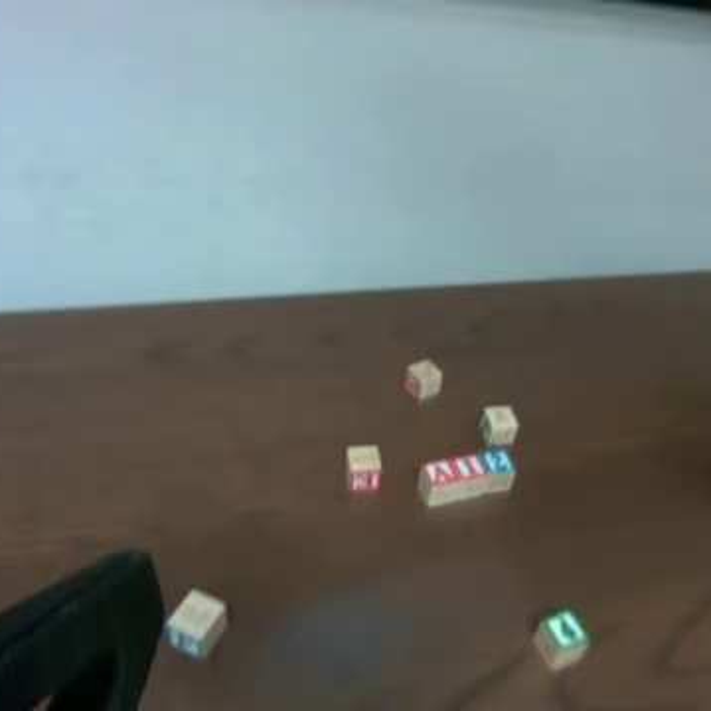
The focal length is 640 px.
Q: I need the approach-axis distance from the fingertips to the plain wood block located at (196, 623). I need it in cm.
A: 25.9 cm
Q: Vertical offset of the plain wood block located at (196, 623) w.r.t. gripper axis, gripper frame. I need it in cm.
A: 30.5 cm down
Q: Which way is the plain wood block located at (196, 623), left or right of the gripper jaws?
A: left
